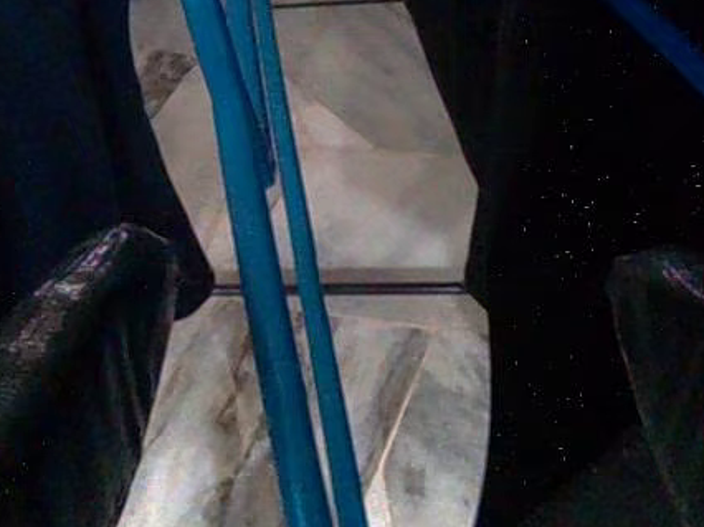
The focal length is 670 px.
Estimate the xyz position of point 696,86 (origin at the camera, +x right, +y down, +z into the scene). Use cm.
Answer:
(10.0, -5.2, 19.4)

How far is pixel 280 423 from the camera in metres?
0.08

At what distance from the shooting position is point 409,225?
93.2 cm

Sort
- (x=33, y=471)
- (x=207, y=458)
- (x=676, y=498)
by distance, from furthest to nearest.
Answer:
1. (x=207, y=458)
2. (x=676, y=498)
3. (x=33, y=471)

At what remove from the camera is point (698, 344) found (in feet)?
0.26

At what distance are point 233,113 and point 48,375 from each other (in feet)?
0.13

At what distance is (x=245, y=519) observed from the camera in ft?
2.45

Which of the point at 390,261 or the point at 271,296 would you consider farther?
the point at 390,261

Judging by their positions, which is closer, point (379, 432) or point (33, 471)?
point (33, 471)

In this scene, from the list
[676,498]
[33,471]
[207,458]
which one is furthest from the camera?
[207,458]

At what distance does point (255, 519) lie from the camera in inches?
29.35

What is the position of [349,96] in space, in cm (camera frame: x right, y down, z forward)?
(-0.5, -26.5, 104.5)

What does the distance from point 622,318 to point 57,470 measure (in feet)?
0.25

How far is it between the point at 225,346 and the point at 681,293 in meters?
0.80

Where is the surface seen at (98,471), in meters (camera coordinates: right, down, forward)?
(-0.028, 0.023, 0.073)

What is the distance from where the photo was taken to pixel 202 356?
2.789 ft

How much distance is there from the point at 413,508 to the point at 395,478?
3.7 centimetres

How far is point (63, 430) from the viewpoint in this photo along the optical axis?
0.213 ft

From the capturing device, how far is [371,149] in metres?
1.00

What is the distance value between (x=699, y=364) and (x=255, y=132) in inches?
2.42

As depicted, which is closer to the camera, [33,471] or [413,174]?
[33,471]

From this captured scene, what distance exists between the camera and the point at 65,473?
0.07m
